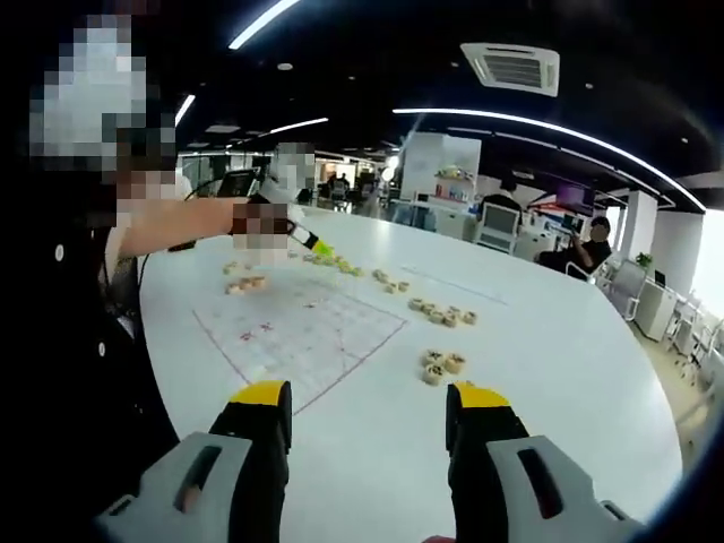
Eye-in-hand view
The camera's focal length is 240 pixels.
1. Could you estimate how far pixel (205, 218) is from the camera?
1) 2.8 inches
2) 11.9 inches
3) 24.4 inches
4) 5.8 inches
2) 11.9 inches
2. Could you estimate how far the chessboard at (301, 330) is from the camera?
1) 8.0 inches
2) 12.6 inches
2) 12.6 inches
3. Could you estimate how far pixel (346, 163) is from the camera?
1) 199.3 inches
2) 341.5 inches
1) 199.3 inches
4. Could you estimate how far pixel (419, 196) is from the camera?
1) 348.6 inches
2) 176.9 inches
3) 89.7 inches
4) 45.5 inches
2) 176.9 inches
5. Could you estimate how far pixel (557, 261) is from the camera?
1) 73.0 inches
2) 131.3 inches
1) 73.0 inches
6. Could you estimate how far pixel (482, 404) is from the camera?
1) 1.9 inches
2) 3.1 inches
2) 3.1 inches
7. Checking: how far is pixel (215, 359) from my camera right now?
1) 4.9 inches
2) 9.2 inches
2) 9.2 inches
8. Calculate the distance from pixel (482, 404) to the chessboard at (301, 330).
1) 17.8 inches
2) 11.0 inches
2) 11.0 inches
